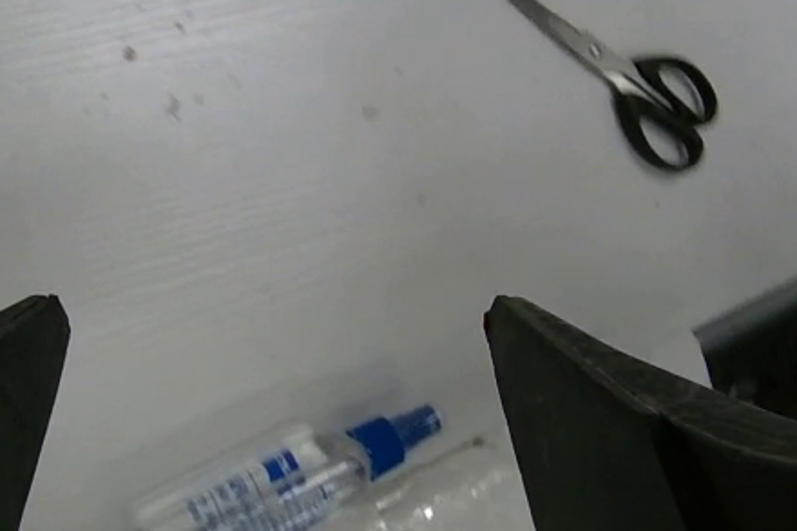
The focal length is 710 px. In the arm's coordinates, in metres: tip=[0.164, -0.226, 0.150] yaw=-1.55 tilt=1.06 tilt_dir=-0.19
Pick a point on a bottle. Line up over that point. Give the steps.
Bottle: at (256, 508)
Where the gripper would land: (162, 317)
Offset right in the image ≈ 0.037 m
Offset up in the image ≈ -0.076 m
Image right, in the arm's axes = (cos(yaw), sin(yaw)) = (cos(-1.55), sin(-1.55)) = (0.021, -1.000)
Image up, in the arm's axes = (-sin(yaw), cos(yaw)) = (1.000, 0.021)
Move = offset right × image right + offset up × image up = 0.037 × (0.021, -1.000) + (-0.076) × (1.000, 0.021) = (-0.075, -0.039) m
New position = tip + move = (0.164, -0.226) + (-0.075, -0.039) = (0.089, -0.265) m
Length of the move = √((-0.075)² + (-0.039)²) = 0.085 m
Lined up before the move (within 0.02 m)? 0.085 ≥ 0.02, so no
